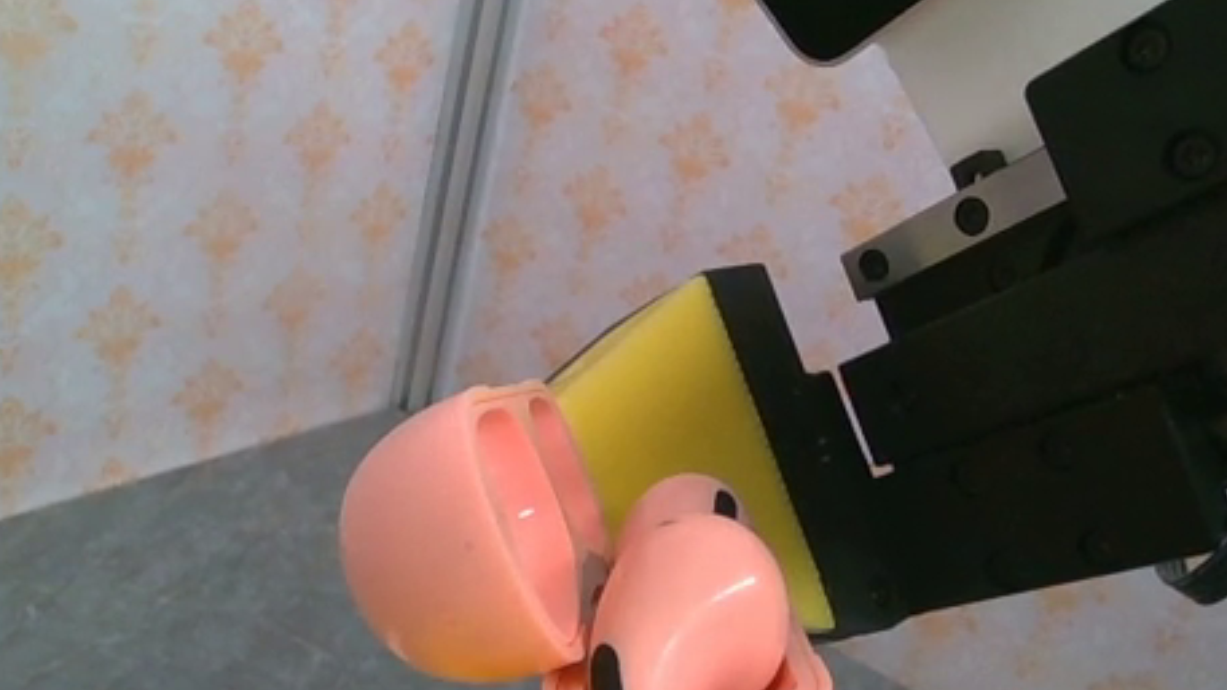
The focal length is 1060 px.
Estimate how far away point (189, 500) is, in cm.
69.5
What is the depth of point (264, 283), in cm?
76.5
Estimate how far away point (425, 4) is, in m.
0.789
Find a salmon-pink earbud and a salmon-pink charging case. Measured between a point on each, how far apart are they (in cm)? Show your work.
Salmon-pink earbud: pixel (694, 618), depth ≈ 7.4 cm
Salmon-pink charging case: pixel (471, 532), depth ≈ 6.9 cm
Offset in the image plane ≈ 1.6 cm
Depth offset = 7.4 - 6.9 = 0.5 cm
Distance = sqrt(offset in the image plane^2 + depth offset^2) = sqrt(1.6^2 + 0.5^2) = 1.7 cm
